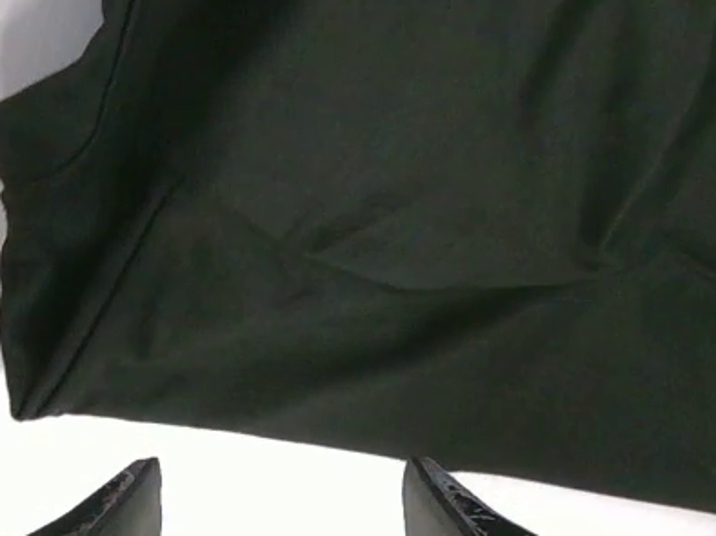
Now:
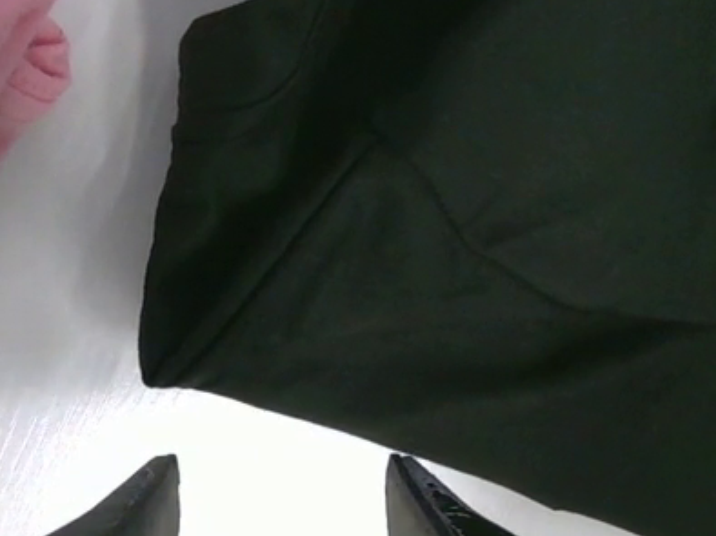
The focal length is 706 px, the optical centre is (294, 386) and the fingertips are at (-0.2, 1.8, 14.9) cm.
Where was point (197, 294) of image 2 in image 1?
[46, 335]
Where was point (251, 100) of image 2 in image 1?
[56, 166]
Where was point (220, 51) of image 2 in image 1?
[18, 132]
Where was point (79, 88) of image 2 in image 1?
out of view
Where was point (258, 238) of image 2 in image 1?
[92, 279]
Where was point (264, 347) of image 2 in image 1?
[122, 371]
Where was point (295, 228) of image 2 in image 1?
[122, 265]
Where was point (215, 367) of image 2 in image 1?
[77, 395]
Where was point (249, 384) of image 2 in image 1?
[120, 402]
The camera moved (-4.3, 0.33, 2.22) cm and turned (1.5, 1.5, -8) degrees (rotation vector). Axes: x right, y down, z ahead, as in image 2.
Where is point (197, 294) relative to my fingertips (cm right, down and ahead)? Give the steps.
Same point in image 1: (46, 335)
Lens distortion: small
Without the rotation = (46, 335) rotated by (-1.5, -1.5, 8) degrees = (34, 318)
Disparity in x = 34 − 197 = -163 px
Pixels from centre = 34 − 294 = -260 px
Depth = (focal length × move right − pixels from centre × move ahead) / disparity = (706 × (-4.3) − (-260) × 2.22) / (-163) = (-3035.8 − (-577.2)) / (-163) = -2458.6 / (-163) = 15.1 cm
Right of the camera = (x − centre x) × depth / focal length = (197 − 294) × 15.1 / 706 = -2.1 cm
Down from the camera = (y − centre y) × depth / focal length = (294 − 386) × 15.1 / 706 = -2.0 cm
Offset = (right, down, depth) − fingertips = (-2.1, -2.0, 15.1) − (-0.2, 1.8, 14.9) = (-1.9, -3.8, 0.2) cm
Between the fingers? no
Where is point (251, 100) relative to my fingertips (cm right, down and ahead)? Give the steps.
Same point in image 1: (56, 166)
Lens distortion: small
Without the rotation = (56, 166) rotated by (-1.5, -1.5, 8) degrees = (69, 152)
Disparity in x = 69 − 251 = -182 px
Pixels from centre = 69 − 294 = -225 px
Depth = (focal length × move right − pixels from centre × move ahead) / disparity = (706 × (-4.3) − (-225) × 2.22) / (-182) = (-3035.8 − (-499.5)) / (-182) = -2536.3 / (-182) = 13.9 cm
Right of the camera = (x − centre x) × depth / focal length = (251 − 294) × 13.9 / 706 = -0.8 cm
Down from the camera = (y − centre y) × depth / focal length = (100 − 386) × 13.9 / 706 = -5.6 cm
Offset = (right, down, depth) − fingertips = (-0.8, -5.6, 13.9) − (-0.2, 1.8, 14.9) = (-0.6, -7.4, -1.0) cm
Between the fingers? no
